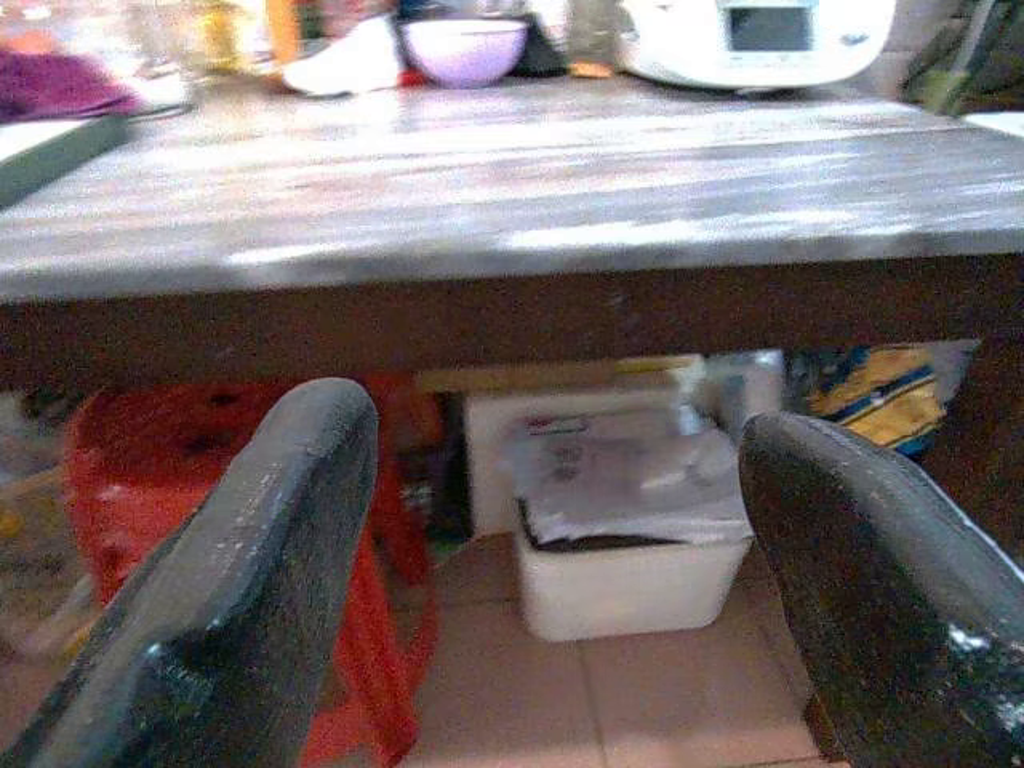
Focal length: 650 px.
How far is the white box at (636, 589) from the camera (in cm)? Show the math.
True span ≈ 29.7 cm
Opposite edges: (521, 584), (727, 594)
Apparent span = sqrt((727 - 521)^2 + (594 - 584)^2) = 206 px
Depth = focal length * true span / apparent span = 650 * 29.7 / 206 = 93.7 cm
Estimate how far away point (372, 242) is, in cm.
34.3
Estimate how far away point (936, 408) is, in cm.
77.3
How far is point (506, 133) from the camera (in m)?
0.554
